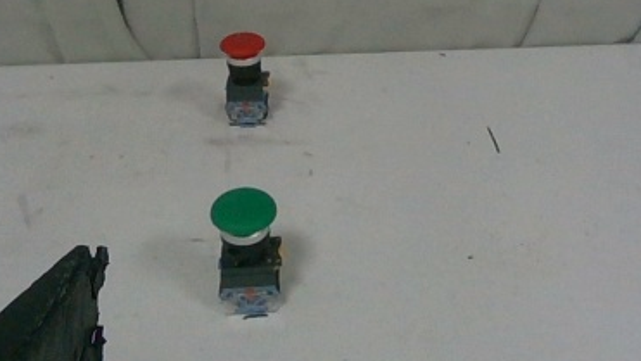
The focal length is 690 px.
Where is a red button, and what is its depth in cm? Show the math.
Pixel: (244, 44)
Endpoints: (220, 46), (265, 46)
Size in the image = 265 - 220 = 45 px
Actual size ~ 3.8 cm
Depth = focal length * actual size / size in the image = 690 * 3.8 / 45 = 58.3 cm
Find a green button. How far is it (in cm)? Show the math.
Pixel: (244, 211)
Endpoints: (215, 224), (272, 198)
Size in the image = sqrt((272 - 215)**2 + (224 - 198)**2) = 63 px
Actual size ~ 3.6 cm
Depth = focal length * actual size / size in the image = 690 * 3.6 / 63 = 39.4 cm
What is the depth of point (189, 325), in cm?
41.8
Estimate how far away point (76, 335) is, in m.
0.089
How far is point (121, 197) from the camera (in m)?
0.527
